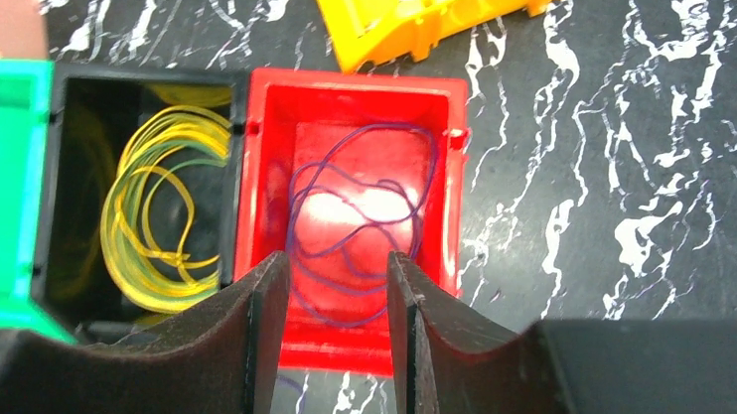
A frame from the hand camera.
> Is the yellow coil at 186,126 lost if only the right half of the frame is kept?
yes
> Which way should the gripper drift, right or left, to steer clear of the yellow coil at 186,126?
right
